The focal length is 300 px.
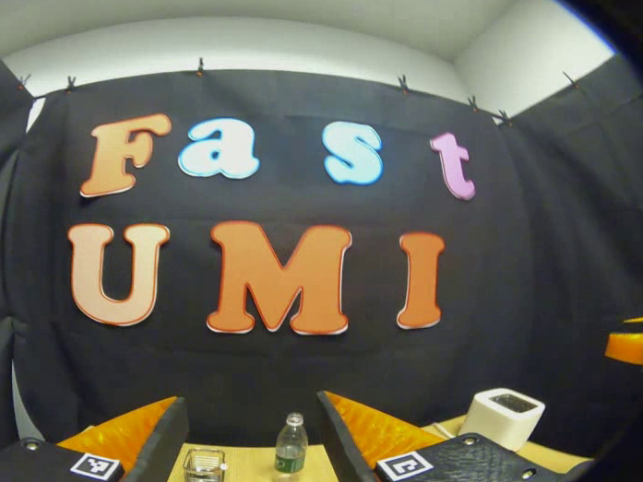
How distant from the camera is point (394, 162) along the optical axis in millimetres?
808

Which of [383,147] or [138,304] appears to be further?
[383,147]

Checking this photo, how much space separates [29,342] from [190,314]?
1.700 ft

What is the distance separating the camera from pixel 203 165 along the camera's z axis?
2.336ft

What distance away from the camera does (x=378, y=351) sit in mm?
672

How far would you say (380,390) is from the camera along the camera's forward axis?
2.126 feet

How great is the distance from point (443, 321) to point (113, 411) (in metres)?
0.959

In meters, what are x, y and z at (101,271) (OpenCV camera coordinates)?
(-0.562, 0.088, 0.606)

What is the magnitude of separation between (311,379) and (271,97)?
3.042ft

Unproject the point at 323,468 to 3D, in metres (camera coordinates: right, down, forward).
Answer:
(0.050, 0.562, 0.470)

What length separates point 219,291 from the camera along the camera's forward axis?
0.666 metres

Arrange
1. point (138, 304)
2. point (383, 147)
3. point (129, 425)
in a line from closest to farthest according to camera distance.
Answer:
point (129, 425), point (138, 304), point (383, 147)

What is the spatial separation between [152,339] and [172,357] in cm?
7.3

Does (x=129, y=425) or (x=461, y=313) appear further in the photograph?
(x=461, y=313)

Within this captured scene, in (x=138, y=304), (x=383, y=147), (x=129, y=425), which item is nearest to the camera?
(x=129, y=425)

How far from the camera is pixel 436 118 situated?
2.953 ft

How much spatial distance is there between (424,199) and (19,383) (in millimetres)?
1298

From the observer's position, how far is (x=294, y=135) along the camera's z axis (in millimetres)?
811

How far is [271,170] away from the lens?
2.503 ft

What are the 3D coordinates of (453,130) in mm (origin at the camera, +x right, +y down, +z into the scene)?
(476, -420, 881)

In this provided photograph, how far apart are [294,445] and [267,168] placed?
0.745m

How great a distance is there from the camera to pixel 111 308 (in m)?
0.594

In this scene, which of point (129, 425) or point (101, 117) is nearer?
point (129, 425)
